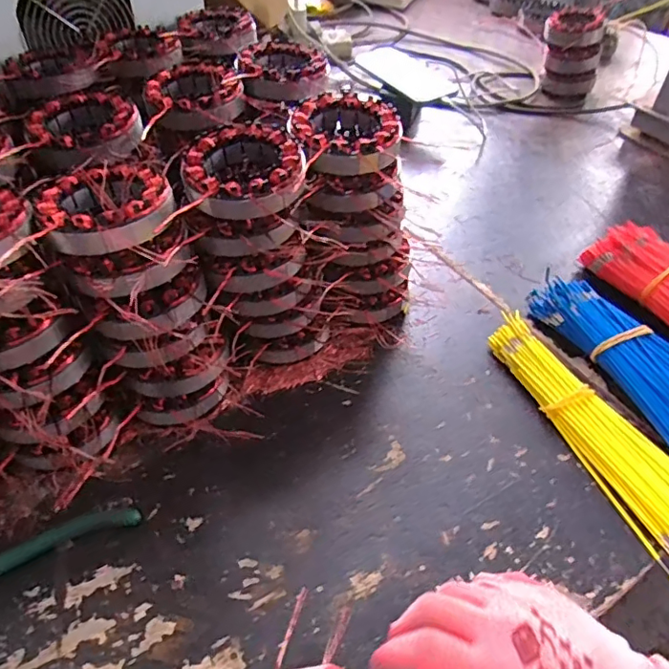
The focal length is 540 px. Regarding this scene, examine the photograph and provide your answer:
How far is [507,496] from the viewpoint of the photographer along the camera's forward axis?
40.6 centimetres

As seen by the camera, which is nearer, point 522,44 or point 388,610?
point 388,610

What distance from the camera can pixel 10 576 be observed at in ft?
1.182

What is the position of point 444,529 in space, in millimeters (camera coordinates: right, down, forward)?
(79, 140, 387)

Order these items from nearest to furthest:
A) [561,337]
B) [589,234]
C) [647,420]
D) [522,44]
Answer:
[647,420]
[561,337]
[589,234]
[522,44]

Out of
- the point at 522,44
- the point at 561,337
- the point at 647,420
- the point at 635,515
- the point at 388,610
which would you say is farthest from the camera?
the point at 522,44

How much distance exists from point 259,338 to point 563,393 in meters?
0.262

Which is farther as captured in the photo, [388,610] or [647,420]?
[647,420]

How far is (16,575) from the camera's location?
36.0 centimetres

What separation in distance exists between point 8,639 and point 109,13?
58.9 centimetres

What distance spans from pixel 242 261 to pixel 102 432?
0.569 ft

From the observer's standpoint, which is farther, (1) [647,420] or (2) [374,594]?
(1) [647,420]

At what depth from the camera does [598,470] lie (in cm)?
41.4

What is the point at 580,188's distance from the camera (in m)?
0.720

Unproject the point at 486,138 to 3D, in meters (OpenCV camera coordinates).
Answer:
(0.227, -0.293, 0.807)

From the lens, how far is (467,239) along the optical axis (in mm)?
632

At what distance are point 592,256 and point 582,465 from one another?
252 millimetres

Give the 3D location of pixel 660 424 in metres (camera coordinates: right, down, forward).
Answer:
(0.262, 0.072, 0.434)

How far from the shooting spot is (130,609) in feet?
1.144

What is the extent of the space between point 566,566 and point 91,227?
380 mm

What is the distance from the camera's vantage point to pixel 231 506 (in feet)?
1.308

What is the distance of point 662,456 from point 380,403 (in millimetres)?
220

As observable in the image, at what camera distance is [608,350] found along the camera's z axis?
1.557 feet
